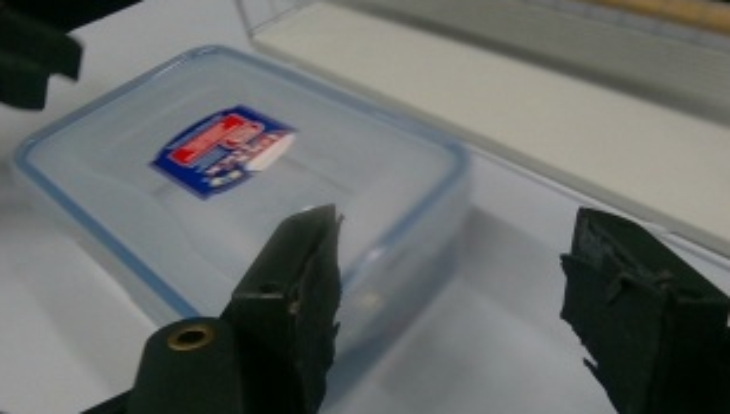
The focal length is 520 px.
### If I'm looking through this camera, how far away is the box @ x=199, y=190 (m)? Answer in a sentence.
Measured from the camera, the box @ x=199, y=190 is 0.207 meters away.

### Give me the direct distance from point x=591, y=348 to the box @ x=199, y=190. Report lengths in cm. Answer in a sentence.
The vector from point x=591, y=348 to the box @ x=199, y=190 has a length of 16.0 centimeters.

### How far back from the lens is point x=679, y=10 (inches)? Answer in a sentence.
Point x=679, y=10 sits 14.4 inches from the camera.

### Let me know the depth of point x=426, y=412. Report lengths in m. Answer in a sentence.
From the lens, point x=426, y=412 is about 0.202 meters away.

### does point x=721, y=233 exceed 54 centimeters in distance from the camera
No

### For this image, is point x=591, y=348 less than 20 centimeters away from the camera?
Yes

